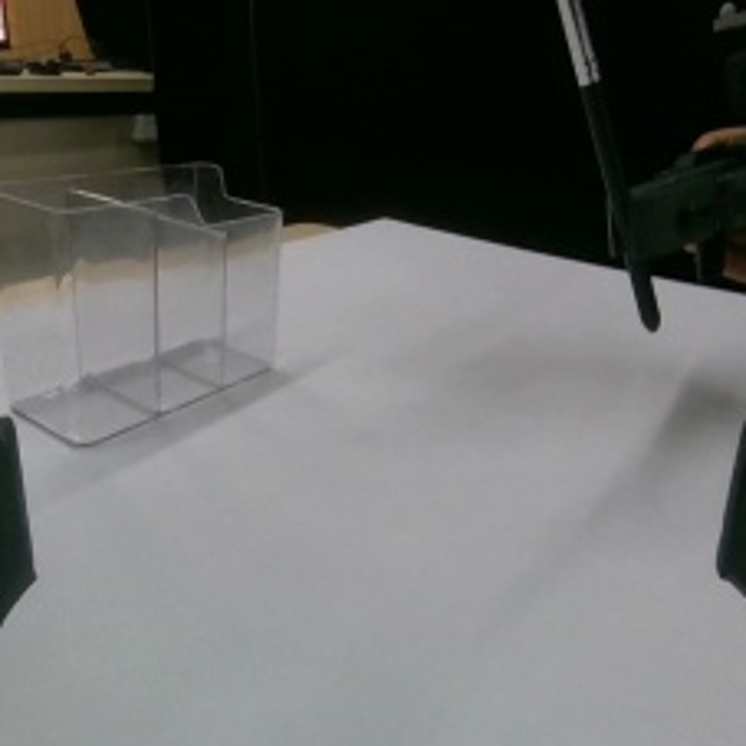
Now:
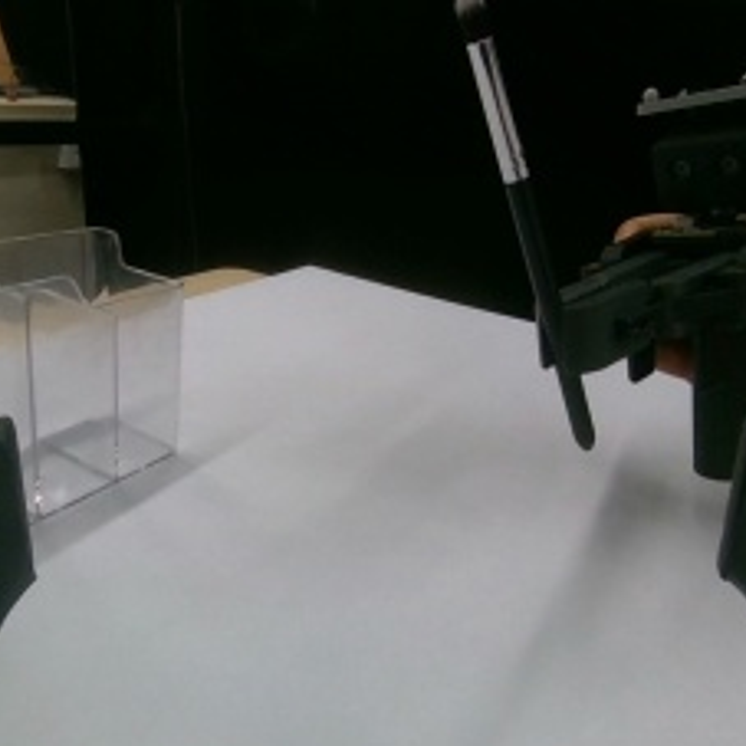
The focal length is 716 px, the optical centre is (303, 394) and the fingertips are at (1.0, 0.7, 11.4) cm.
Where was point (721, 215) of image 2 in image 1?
out of view
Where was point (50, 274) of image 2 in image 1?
[173, 194]
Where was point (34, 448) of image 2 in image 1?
[154, 361]
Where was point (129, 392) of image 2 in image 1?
[234, 315]
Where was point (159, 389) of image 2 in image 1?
[258, 315]
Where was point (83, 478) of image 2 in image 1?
[192, 386]
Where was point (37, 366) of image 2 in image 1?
[161, 283]
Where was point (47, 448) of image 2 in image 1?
[162, 363]
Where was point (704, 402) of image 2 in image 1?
out of view
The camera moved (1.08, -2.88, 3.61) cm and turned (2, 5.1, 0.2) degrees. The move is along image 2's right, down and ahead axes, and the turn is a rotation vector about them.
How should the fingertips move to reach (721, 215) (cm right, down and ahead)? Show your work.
Match in image 1: out of view, so can't triangulate
Estimated depth ≈ 28.3 cm
Right of the camera ≈ 16.7 cm
Down from the camera ≈ -7.2 cm
Offset = (right, down, depth) - fingertips = (16.7, -7.2, 28.3) - (1.0, 0.7, 11.4) = (15.7, -7.9, 16.9) cm
Would closing now pinch that exact spot? no
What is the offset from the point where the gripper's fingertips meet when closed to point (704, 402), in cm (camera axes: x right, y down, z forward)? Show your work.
Match in image 1: out of view, so can't triangulate
Estimated depth ≈ 29.3 cm
Right of the camera ≈ 16.6 cm
Down from the camera ≈ 0.3 cm
Offset = (right, down, depth) - fingertips = (16.6, 0.3, 29.3) - (1.0, 0.7, 11.4) = (15.6, -0.4, 17.9) cm
Would closing now pinch that exact spot? no
